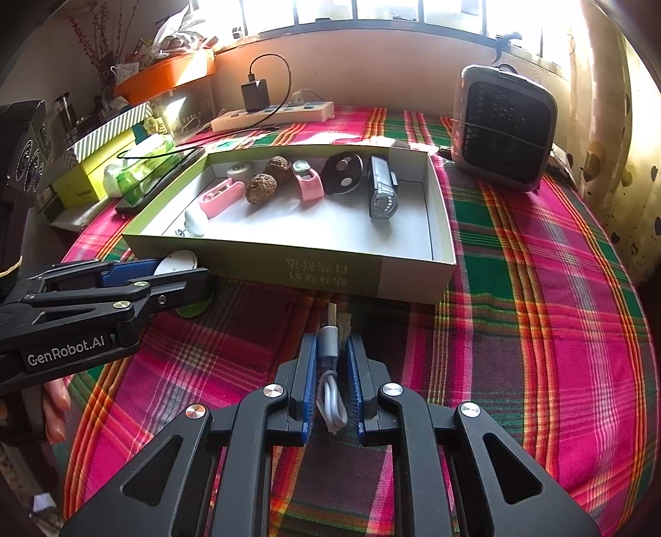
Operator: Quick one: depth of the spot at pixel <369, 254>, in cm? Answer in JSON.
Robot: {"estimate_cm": 12.1}
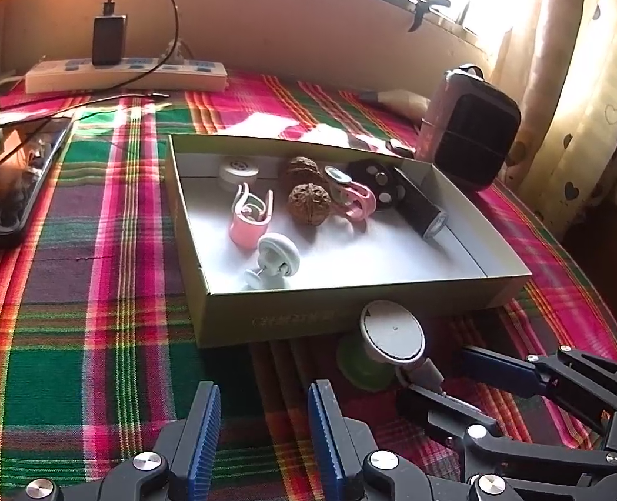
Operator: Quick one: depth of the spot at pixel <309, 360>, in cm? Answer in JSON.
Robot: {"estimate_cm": 16.8}
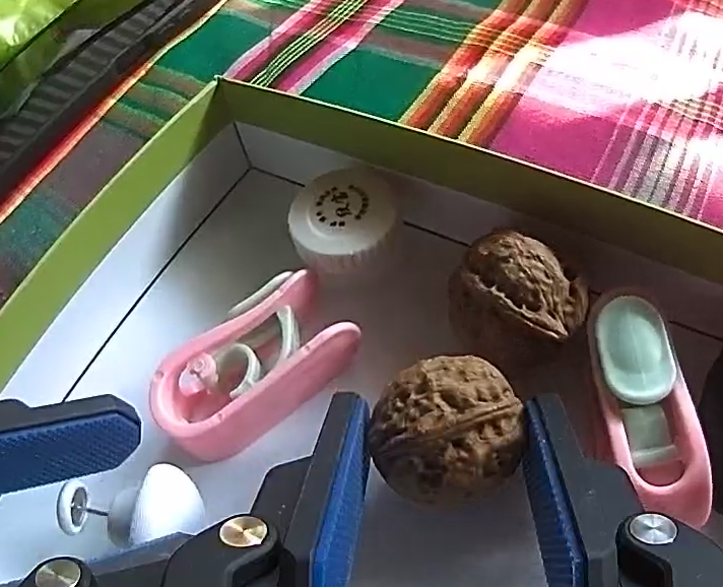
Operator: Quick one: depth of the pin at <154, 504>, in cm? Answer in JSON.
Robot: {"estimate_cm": 11.4}
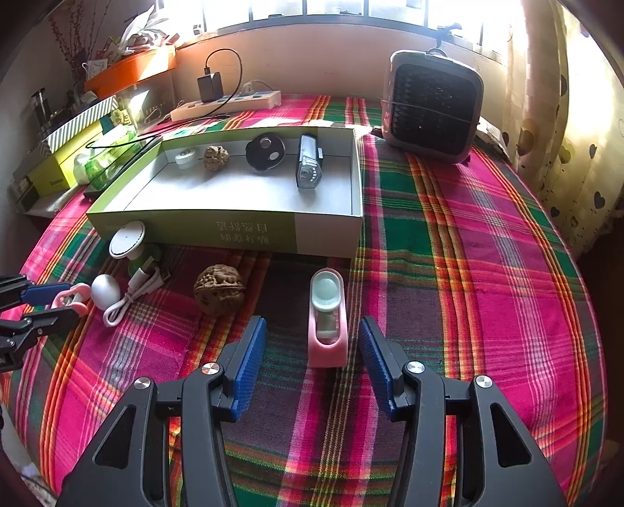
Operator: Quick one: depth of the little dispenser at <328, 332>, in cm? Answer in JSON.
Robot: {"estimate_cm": 10.5}
